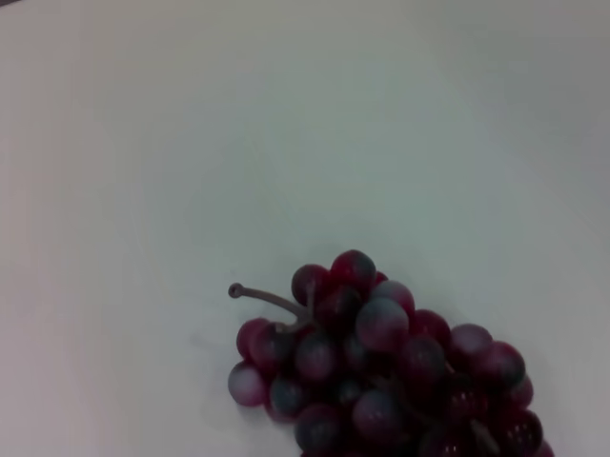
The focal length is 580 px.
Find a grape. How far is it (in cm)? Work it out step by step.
Location: (381, 367)
Opposite edges: (238, 353), (518, 353)
Apparent size = 518 − 238 = 280 px
Actual size ≈ 10.4 cm
Distance from the camera = focal length × actual size / apparent size = 580 × 10.4 / 280 = 21.5 cm
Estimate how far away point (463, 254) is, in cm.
26.5
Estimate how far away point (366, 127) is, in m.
0.301
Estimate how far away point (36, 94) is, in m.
0.325
